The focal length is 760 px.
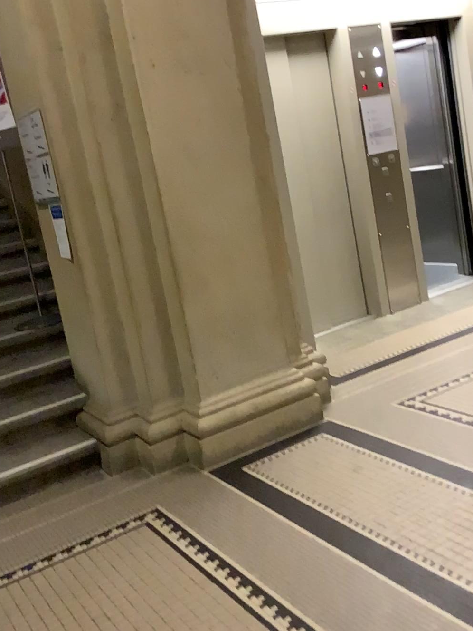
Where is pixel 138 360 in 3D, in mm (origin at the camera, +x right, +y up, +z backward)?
(-494, -224, -3851)

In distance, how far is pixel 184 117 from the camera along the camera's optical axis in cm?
355

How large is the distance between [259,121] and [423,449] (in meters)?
1.82

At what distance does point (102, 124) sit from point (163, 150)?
33 cm

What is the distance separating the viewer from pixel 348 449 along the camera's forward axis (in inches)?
139

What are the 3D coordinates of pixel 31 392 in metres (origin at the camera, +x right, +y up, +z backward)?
(-1.15, -0.43, -4.31)

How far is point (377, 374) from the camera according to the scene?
14.4 feet

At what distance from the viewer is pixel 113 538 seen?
312cm

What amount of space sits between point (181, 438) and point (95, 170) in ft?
4.48

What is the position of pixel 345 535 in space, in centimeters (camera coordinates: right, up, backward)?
(39, -79, -278)

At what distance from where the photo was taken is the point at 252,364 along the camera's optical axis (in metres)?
3.90

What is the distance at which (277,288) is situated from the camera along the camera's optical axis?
396cm

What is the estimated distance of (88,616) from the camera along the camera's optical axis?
2606 mm

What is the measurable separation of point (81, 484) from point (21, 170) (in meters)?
1.98

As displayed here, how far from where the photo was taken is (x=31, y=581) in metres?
2.90

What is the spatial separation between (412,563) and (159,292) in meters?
1.79

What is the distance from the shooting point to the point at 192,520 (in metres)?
3.13
